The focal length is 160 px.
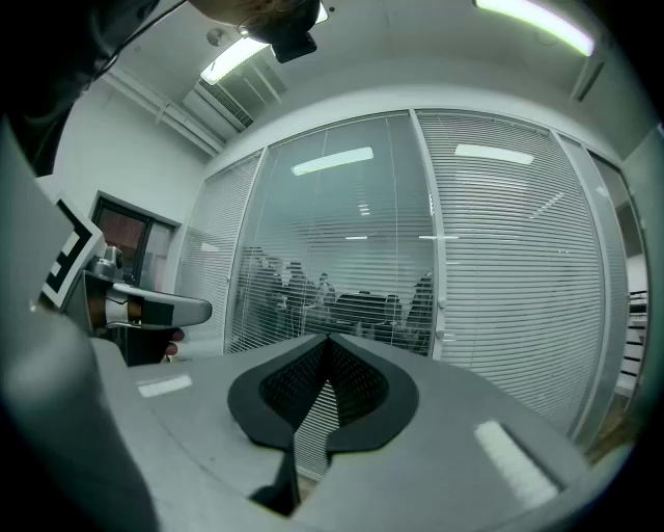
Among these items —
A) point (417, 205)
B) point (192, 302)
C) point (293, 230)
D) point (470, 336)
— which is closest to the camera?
point (192, 302)

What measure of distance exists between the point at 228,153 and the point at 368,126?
1.615 metres

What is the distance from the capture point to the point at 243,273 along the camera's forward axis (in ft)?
2.873

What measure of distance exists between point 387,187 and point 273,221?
0.630 meters

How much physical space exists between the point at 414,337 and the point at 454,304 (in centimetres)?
18.5

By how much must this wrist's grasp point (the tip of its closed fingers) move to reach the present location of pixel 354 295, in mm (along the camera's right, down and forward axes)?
(93, 74, 502)

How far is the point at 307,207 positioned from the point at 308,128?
0.660m

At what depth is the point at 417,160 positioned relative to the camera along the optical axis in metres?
0.602

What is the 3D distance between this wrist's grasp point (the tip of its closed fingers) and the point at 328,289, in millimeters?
551

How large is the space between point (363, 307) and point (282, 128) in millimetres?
1519

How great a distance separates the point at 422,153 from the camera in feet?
1.923

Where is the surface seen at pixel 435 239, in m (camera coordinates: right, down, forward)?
(0.386, -0.090, 0.525)

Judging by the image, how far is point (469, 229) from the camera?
0.483 meters

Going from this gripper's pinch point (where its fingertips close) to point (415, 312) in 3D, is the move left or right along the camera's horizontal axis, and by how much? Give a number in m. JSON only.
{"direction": "right", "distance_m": 0.306}

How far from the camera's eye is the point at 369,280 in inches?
23.54

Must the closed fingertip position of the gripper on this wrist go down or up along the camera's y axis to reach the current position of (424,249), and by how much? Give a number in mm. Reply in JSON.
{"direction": "up", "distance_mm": 104}

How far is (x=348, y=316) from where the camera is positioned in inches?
23.71

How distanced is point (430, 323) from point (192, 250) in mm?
1907

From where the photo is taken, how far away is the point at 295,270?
0.734m

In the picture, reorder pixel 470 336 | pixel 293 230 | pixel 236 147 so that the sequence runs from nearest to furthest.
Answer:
pixel 470 336 < pixel 293 230 < pixel 236 147

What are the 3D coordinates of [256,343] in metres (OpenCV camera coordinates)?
(-0.410, 0.433, 0.749)

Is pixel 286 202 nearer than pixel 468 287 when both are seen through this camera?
No

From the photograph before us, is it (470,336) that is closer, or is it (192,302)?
(192,302)

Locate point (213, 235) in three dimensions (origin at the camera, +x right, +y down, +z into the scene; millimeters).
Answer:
(-987, -232, 1106)

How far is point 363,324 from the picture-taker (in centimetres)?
57.5

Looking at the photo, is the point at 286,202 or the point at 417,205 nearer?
the point at 417,205

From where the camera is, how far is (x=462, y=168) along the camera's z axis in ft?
1.711
